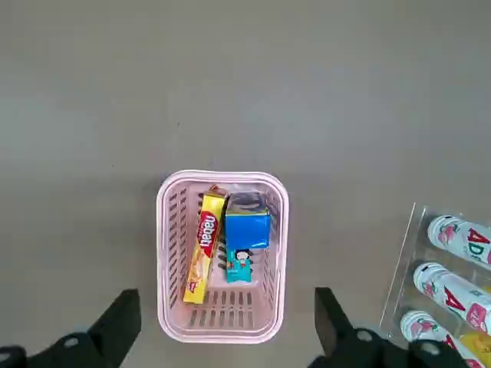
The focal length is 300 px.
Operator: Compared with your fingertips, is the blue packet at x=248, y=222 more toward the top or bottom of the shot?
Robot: Top
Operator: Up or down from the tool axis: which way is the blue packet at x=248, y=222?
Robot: Down
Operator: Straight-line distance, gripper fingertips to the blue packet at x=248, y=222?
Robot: About 10.8 in
